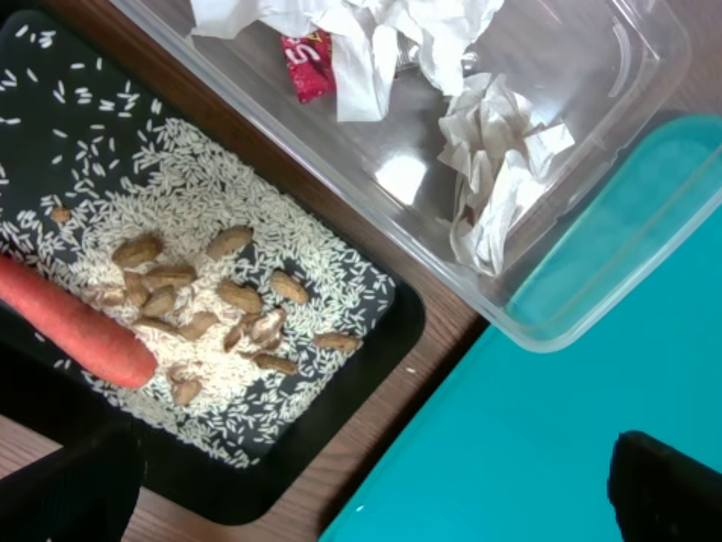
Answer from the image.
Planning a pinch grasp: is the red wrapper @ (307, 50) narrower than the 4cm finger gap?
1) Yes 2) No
1
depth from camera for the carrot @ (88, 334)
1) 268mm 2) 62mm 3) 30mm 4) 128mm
1
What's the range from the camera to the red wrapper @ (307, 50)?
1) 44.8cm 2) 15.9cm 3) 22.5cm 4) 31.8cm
3
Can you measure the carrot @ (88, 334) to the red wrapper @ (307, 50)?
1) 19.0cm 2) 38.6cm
1
